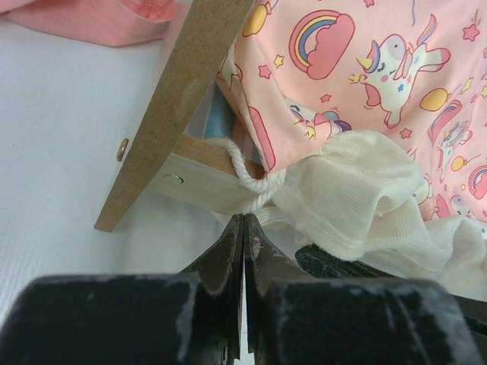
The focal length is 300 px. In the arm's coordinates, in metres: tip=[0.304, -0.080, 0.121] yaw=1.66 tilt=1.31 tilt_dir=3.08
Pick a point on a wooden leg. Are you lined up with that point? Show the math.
Wooden leg: pixel (214, 22)
Spot straight below the gripper: (175, 252)
Error right in the image ~ -0.054 m (as if seen from straight overhead; perspective puts the point's pixel right of the landing spot)
Error up in the image ~ 0.019 m
Image right, in the arm's axes = (cos(yaw), sin(yaw)) = (cos(1.66), sin(1.66)) = (-0.089, 0.996)
Image up, in the arm's axes = (-sin(yaw), cos(yaw)) = (-0.996, -0.089)
Move = error right * image right + error up * image up = -0.054 * (-0.089, 0.996) + 0.019 * (-0.996, -0.089) = (-0.014, -0.055) m
New position = tip + move = (0.304, -0.080) + (-0.014, -0.055) = (0.290, -0.135) m
Distance to move = sqrt((-0.014)**2 + (-0.055)**2) = 0.057 m
Lined up (within 0.02 m)? 0.057 >= 0.02, so no
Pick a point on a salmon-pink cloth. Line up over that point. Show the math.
Salmon-pink cloth: pixel (114, 23)
Spot straight below the gripper: (175, 252)
Error right in the image ~ -0.080 m
Error up in the image ~ 0.187 m
Image right, in the arm's axes = (cos(yaw), sin(yaw)) = (cos(1.66), sin(1.66)) = (-0.089, 0.996)
Image up, in the arm's axes = (-sin(yaw), cos(yaw)) = (-0.996, -0.089)
Move = error right * image right + error up * image up = -0.080 * (-0.089, 0.996) + 0.187 * (-0.996, -0.089) = (-0.179, -0.096) m
New position = tip + move = (0.304, -0.080) + (-0.179, -0.096) = (0.125, -0.176) m
Distance to move = sqrt((-0.179)**2 + (-0.096)**2) = 0.203 m
Lined up before moving (within 0.02 m)? 0.203 >= 0.02, so no
